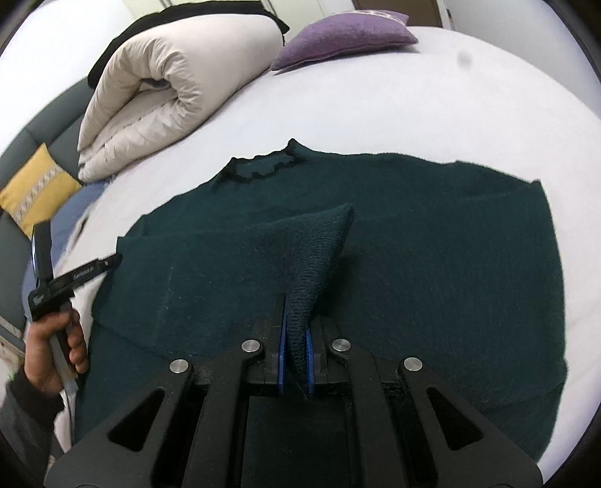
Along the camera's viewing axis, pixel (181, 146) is 460mm out.
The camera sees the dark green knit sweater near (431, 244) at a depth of 136mm.
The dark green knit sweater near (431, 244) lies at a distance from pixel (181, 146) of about 537mm.
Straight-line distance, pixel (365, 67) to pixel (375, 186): 380mm.
